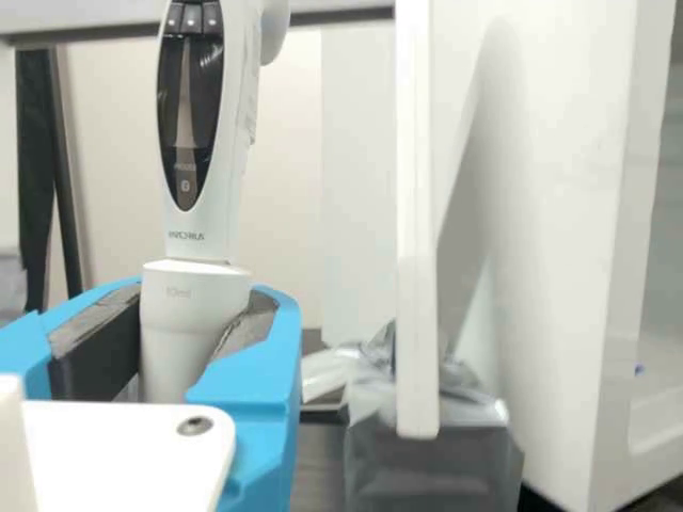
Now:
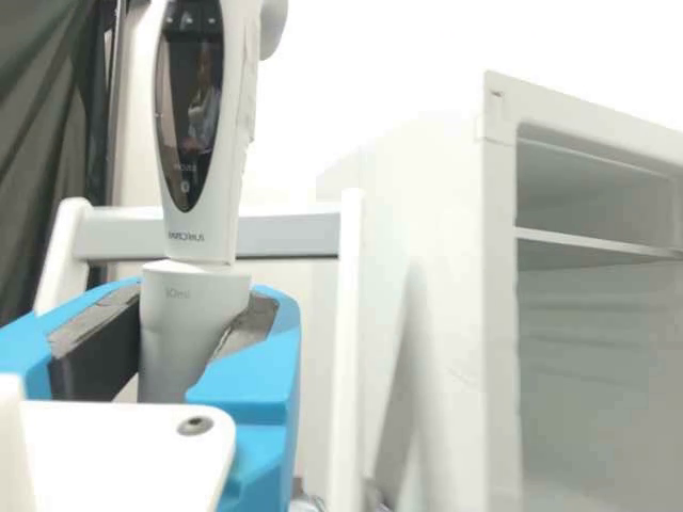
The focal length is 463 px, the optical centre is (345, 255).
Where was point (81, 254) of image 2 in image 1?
[1, 30]
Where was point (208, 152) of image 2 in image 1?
moved
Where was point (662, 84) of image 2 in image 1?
out of view
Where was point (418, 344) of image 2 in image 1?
[497, 150]
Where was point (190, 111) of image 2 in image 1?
moved
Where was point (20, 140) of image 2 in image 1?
out of view
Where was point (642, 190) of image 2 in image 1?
out of view
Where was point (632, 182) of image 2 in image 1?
out of view
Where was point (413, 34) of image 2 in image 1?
out of view
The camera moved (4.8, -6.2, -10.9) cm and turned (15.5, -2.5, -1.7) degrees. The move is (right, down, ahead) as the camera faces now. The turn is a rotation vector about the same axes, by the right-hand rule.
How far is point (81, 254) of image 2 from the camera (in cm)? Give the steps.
In image 1: (1, 30)
Lens distortion: small
Without the rotation = (1, 30) rotated by (-15.5, 2.5, 1.7) degrees = (63, 166)
Shift in y = 166 - 254 = -88 px
Pixels from centre = 166 - 255 = -89 px
Depth = (focal length × move down - pixels from centre × move ahead) / shift = (463 × (-6.2) - (-89) × (-10.9)) / (-88) = (-2870.6 - 970.1) / (-88) = -3840.7 / (-88) = 43.6 cm
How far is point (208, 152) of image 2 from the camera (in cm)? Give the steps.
In image 1: it moved, so can't triangulate
Estimated depth ≈ 10.9 cm
